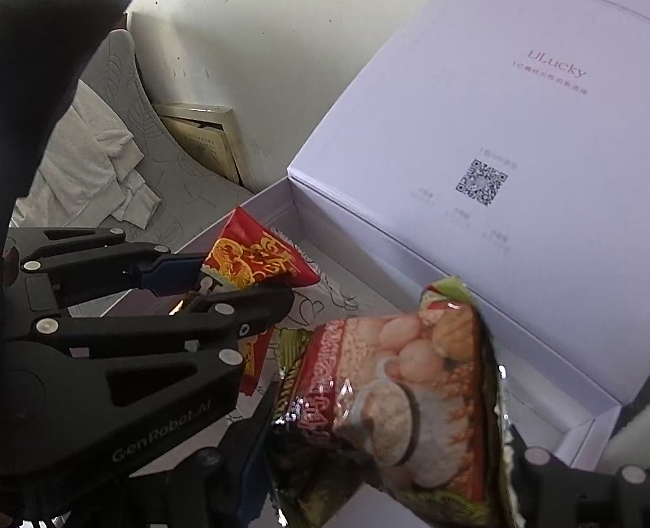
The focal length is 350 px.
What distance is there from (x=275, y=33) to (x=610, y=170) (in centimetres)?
51.7

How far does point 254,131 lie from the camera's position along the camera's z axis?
684mm

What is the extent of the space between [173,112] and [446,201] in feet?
2.916

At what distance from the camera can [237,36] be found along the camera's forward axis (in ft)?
1.676

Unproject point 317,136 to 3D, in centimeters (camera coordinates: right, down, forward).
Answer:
(-0.6, -8.0, 20.9)

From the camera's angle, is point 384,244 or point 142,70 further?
point 142,70

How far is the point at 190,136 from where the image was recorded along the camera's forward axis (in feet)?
2.684

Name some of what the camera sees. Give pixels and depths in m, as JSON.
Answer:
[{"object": "green-edged snack bag", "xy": [402, 414], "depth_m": 0.063}]

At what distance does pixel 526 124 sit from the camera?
5.54 inches

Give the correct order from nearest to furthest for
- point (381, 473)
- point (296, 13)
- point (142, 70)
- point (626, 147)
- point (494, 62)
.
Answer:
point (381, 473)
point (626, 147)
point (494, 62)
point (296, 13)
point (142, 70)

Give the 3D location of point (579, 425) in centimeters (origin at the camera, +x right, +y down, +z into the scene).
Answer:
(12.0, 7.6, 12.1)

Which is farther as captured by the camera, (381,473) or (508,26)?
(508,26)

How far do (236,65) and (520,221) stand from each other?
61.8cm

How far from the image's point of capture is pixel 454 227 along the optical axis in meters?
0.151

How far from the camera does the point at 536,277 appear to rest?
12.7 centimetres

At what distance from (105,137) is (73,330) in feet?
2.348

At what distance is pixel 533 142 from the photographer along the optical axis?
137mm

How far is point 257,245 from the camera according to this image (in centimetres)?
15.8
